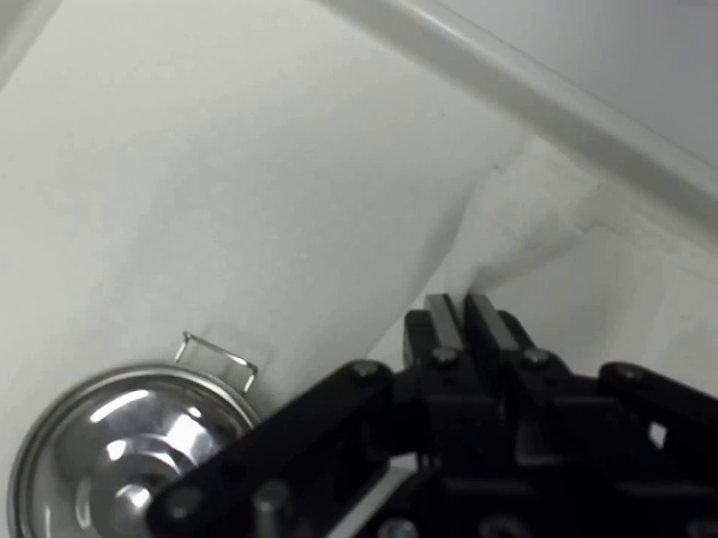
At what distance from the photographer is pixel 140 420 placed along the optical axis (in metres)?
0.235

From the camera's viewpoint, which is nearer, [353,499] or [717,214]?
[353,499]

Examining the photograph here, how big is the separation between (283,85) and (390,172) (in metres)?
0.068

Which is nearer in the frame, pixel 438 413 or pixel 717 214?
pixel 438 413

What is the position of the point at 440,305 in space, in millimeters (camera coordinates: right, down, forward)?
(24, 11, 164)

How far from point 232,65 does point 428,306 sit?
173 mm

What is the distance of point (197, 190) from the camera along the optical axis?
0.865ft

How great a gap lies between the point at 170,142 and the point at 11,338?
0.382 feet

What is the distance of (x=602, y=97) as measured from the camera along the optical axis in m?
0.287

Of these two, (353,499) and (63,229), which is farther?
(63,229)

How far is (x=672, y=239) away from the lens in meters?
0.269

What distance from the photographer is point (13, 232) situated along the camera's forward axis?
256 mm

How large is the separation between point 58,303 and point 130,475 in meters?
0.086

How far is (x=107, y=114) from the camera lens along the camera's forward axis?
26.4 cm

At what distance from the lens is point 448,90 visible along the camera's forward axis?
0.272 m

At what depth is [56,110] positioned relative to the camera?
0.263 metres

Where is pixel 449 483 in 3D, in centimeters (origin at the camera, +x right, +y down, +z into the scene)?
(1.4, 3.3, 8.3)
